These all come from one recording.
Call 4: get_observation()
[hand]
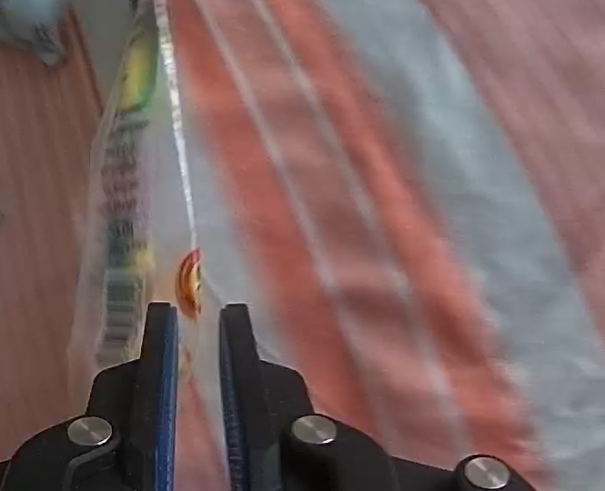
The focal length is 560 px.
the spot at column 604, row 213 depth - 12.8 centimeters
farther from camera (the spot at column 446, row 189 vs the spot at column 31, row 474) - The spot at column 446, row 189
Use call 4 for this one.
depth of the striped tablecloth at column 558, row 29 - 14.0 centimeters
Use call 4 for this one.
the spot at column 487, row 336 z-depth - 12.9 centimeters
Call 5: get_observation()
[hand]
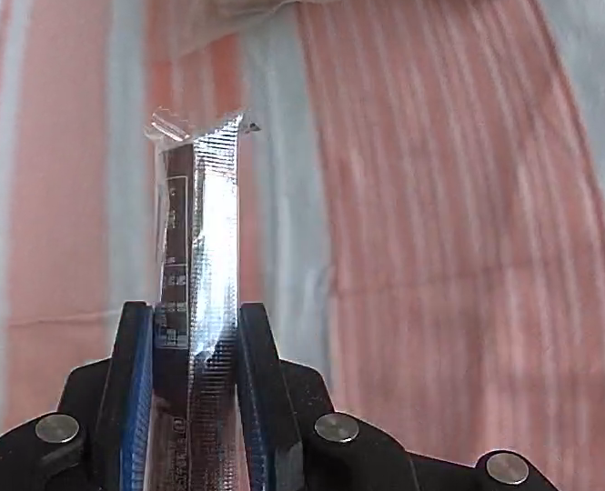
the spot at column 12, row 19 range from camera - 30.2 centimeters
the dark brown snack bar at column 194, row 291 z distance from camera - 11.3 centimeters
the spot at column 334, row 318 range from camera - 16.0 centimeters
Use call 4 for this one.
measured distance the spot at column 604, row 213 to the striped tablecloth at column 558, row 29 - 5.3 centimeters
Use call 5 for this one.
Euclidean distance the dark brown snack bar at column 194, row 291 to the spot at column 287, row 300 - 6.0 centimeters
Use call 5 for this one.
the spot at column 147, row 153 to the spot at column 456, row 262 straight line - 12.8 centimeters
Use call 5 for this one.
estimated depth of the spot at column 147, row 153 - 21.1 centimeters
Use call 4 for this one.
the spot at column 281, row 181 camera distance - 14.9 centimeters
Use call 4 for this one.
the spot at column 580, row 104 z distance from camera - 13.4 centimeters
